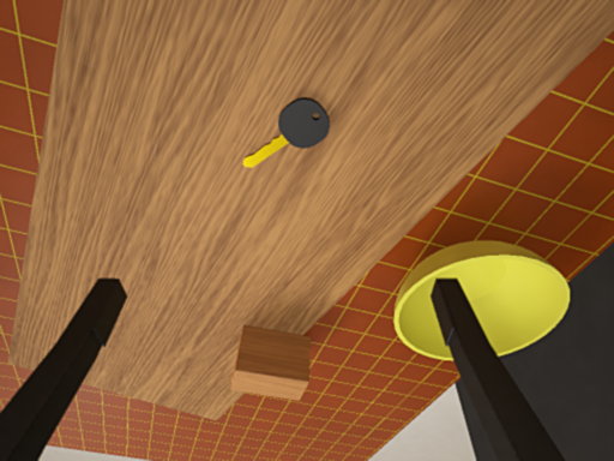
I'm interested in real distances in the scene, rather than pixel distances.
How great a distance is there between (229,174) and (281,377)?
0.544 feet

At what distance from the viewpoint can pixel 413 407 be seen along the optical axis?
0.418 metres

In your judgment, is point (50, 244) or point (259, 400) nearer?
point (50, 244)

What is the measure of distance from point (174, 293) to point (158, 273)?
24mm

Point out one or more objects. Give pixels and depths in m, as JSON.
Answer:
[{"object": "bowl", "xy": [492, 292], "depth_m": 0.288}, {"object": "block", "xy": [271, 363], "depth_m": 0.308}, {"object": "key", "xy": [295, 129], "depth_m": 0.209}]

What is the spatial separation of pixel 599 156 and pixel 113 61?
26.8cm

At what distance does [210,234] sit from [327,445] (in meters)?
0.366

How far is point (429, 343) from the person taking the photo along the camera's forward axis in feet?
0.947

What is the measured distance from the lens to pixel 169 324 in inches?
13.08

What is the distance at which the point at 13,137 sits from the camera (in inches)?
8.77

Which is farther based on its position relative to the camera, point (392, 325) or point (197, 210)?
point (392, 325)

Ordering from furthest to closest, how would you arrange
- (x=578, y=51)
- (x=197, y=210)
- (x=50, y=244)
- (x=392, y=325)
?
(x=392, y=325) → (x=50, y=244) → (x=197, y=210) → (x=578, y=51)

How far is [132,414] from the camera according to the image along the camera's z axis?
0.450 metres

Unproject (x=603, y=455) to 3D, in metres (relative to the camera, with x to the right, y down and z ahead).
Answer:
(0.382, 0.289, 0.495)

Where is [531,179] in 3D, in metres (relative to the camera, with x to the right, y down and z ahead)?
(0.135, -0.031, 0.230)

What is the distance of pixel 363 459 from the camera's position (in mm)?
515

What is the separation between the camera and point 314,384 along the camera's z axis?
39.3 cm

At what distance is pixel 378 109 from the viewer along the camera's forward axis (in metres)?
0.204
